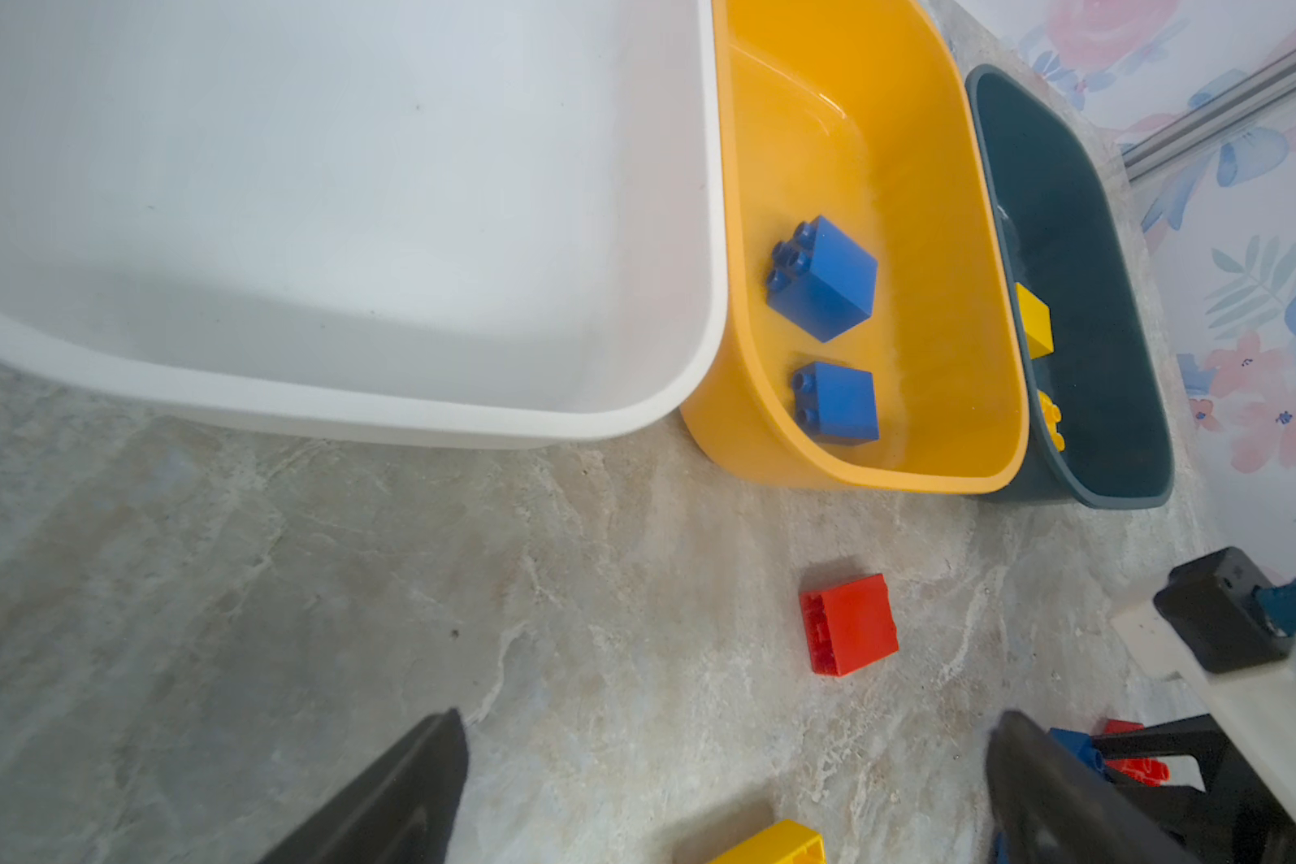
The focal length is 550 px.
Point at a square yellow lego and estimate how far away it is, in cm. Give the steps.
Location: (1038, 309)
Opposite edges: (1031, 293), (1041, 356)
Size in pixels = √((1041 − 1031)² + (356 − 293)²) = 64 px
Physical size ≈ 3.9 cm
Depth = focal length × physical size / size in pixels = 550 × 3.9 / 64 = 33.5 cm
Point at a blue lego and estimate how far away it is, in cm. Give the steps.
Location: (821, 279)
Opposite edges: (778, 245), (866, 319)
Size in pixels = √((866 − 778)² + (319 − 245)²) = 115 px
Physical size ≈ 5.2 cm
Depth = focal length × physical size / size in pixels = 550 × 5.2 / 115 = 24.9 cm
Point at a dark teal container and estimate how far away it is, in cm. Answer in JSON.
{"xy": [1059, 245], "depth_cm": 39.6}
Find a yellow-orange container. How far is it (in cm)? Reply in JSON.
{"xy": [848, 140], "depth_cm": 32.7}
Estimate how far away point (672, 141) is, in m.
0.192
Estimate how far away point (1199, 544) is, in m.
0.508
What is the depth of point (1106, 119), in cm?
65.8
